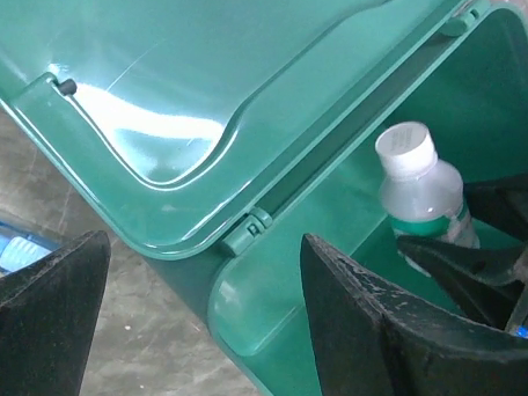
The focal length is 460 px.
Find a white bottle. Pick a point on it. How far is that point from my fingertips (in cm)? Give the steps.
Where the fingertips would meet: at (224, 244), depth ~ 14.9 cm
White bottle: at (422, 192), depth ~ 25.1 cm
Ahead = object depth - fingertip depth = 25.1 - 14.9 = 10.2 cm
Right of the fingertips ~ 11.0 cm
Down from the fingertips ~ -1.6 cm
Total distance = sqrt(ahead**2 + right**2 + down**2) = sqrt(10.2**2 + 11.0**2 + (-1.6)**2) = 15.1 cm
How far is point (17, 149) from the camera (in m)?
0.243
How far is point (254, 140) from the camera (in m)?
0.186
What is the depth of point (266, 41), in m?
0.196
